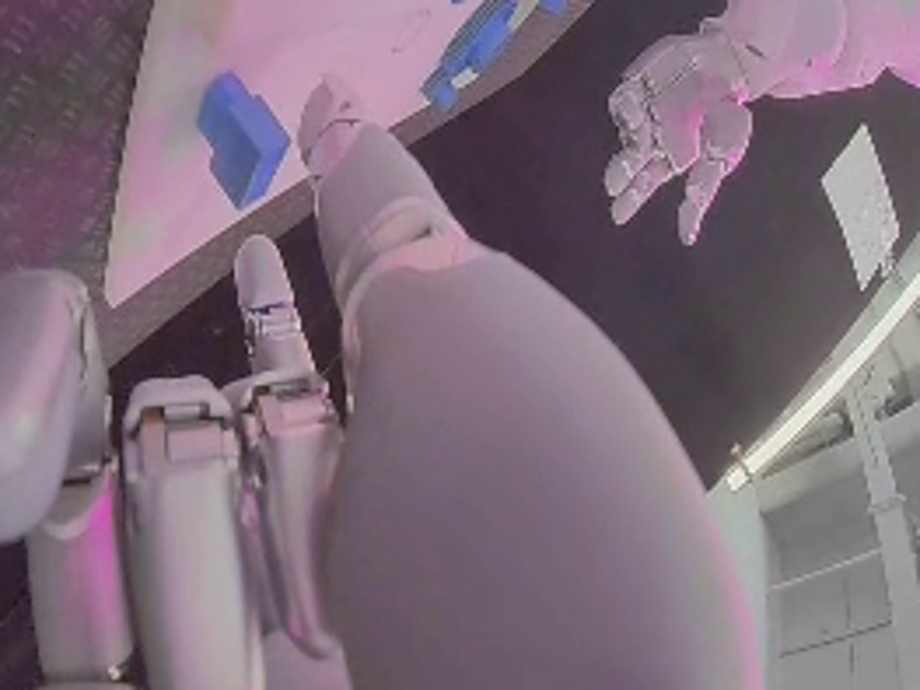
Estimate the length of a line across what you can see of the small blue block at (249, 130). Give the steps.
Physical size ≈ 2.0 cm
Edges: (210, 156), (271, 116)
Apparent size = sqrt((271 - 210)^2 + (156 - 116)^2) = 73 px
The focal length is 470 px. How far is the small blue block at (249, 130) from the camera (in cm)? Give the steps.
Distance from the camera = focal length * physical size / apparent size = 470 * 2.0 / 73 = 12.9 cm
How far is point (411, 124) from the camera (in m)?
0.409
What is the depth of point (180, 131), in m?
0.127
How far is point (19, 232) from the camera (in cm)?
9.9
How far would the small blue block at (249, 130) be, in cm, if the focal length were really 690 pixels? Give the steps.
Distance from the camera = focal length * physical size / apparent size = 690 * 2.0 / 73 = 18.9 cm
